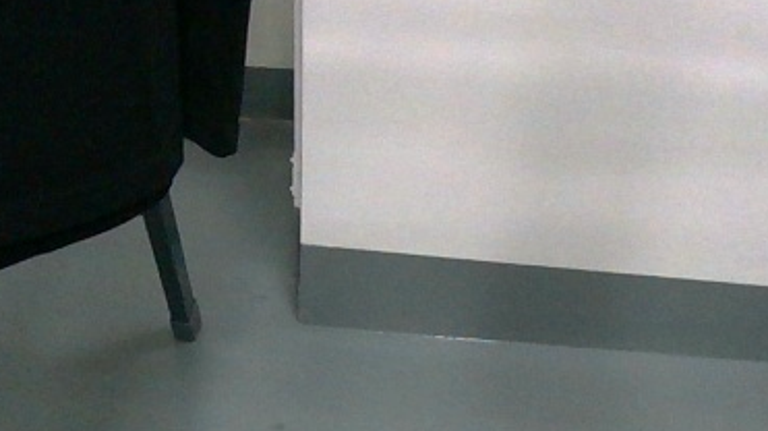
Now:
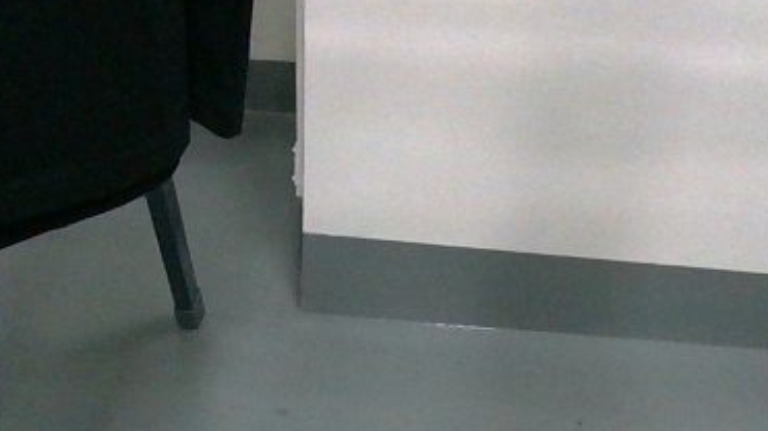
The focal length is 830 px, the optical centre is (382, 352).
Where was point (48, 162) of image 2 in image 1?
[36, 185]
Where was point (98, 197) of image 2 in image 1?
[88, 220]
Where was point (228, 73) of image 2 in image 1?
[223, 92]
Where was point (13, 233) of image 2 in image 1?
[2, 257]
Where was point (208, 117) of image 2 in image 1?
[202, 136]
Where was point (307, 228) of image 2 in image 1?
[305, 239]
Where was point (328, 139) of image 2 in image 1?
[325, 151]
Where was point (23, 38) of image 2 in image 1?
[10, 58]
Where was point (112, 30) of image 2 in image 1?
[103, 48]
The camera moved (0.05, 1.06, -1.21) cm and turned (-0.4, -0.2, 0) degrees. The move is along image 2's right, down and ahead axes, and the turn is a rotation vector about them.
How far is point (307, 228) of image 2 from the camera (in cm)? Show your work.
In image 1: (305, 239)
Lens distortion: small
Corrected for the turn = (305, 239) rotated by (0.4, 0.2, 0) degrees = (308, 233)
Disparity in y = 233 - 228 = 5 px, too small to triangulate
Depth by eye ≈ 113.0 cm
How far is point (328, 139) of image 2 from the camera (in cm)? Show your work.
In image 1: (325, 151)
Lens distortion: small
Corrected for the turn = (325, 151) rotated by (0.4, 0.2, 0) degrees = (328, 145)
Disparity in y = 145 - 139 = 6 px, too small to triangulate
Depth by eye ≈ 105.5 cm
